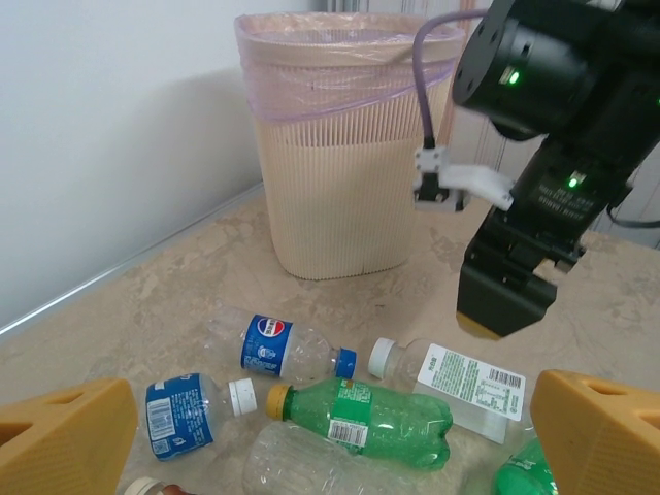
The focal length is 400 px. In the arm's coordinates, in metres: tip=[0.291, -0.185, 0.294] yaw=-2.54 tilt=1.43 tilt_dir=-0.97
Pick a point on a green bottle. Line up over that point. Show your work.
Green bottle: at (376, 422)
Going straight down, the gripper lands: below the image
Error right in the image ≈ 0.037 m
Error up in the image ≈ 0.132 m
Image right, in the arm's axes = (cos(yaw), sin(yaw)) = (cos(-2.54), sin(-2.54)) = (-0.824, -0.566)
Image up, in the arm's axes = (-sin(yaw), cos(yaw)) = (0.566, -0.824)
Move = error right · image right + error up · image up = 0.037 · (-0.824, -0.566) + 0.132 · (0.566, -0.824) = (0.044, -0.130) m
Target = tip + move = (0.291, -0.185) + (0.044, -0.130) = (0.335, -0.315) m
Distance to move = √(0.044² + (-0.130)²) = 0.137 m
Lined up before moving (within 0.02 m)? 0.137 ≥ 0.02, so no
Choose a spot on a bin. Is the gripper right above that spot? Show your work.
Bin: at (328, 76)
Going straight down, the gripper lands: below the image
Error right in the image ≈ -0.001 m
Error up in the image ≈ 0.348 m
Image right, in the arm's axes = (cos(yaw), sin(yaw)) = (cos(-2.54), sin(-2.54)) = (-0.824, -0.566)
Image up, in the arm's axes = (-sin(yaw), cos(yaw)) = (0.566, -0.824)
Move = error right · image right + error up · image up = -0.001 · (-0.824, -0.566) + 0.348 · (0.566, -0.824) = (0.198, -0.286) m
Target = tip + move = (0.291, -0.185) + (0.198, -0.286) = (0.489, -0.471) m
Distance to move = √(0.198² + (-0.286)²) = 0.348 m
Lined up (within 0.02 m)? 0.348 ≥ 0.02, so no
